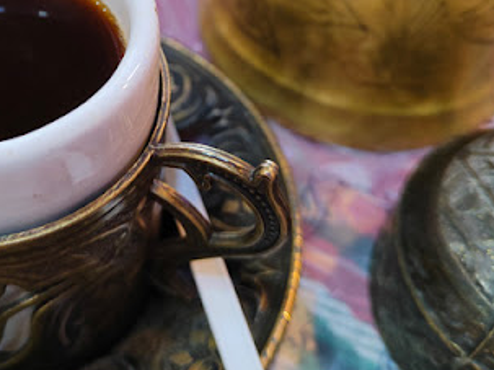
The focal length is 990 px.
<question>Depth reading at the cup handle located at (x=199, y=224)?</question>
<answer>17.7 cm.</answer>
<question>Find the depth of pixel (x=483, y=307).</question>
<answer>16.9 cm.</answer>
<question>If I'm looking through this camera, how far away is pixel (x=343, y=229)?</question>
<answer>21.9 cm.</answer>
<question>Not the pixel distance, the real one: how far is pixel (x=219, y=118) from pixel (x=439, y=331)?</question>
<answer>6.4 cm.</answer>
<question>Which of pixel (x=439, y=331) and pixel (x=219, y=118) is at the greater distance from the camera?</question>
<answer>Pixel (x=219, y=118).</answer>
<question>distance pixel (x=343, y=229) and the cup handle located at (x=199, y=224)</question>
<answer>5.4 cm.</answer>
